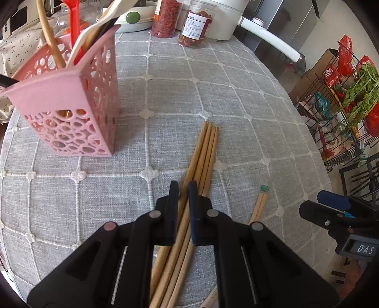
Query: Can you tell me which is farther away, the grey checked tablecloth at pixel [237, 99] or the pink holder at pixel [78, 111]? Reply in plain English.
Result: Farther: the grey checked tablecloth
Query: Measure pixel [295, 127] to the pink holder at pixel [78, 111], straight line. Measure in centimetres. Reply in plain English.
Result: Looks like 33 cm.
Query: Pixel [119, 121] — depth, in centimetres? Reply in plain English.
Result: Close to 15 cm.
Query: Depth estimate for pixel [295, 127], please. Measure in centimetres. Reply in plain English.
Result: It's roughly 23 cm from the lens.
